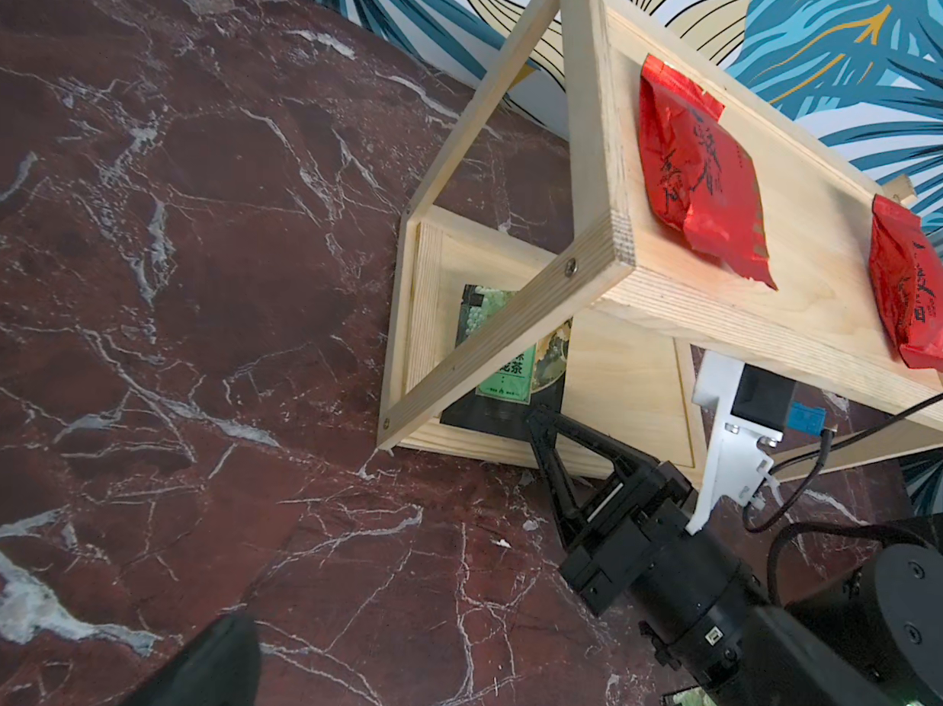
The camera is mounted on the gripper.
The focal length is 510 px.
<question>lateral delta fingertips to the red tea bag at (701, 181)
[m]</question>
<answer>0.080m right or so.</answer>
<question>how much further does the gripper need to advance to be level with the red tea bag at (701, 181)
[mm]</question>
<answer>146mm more.</answer>
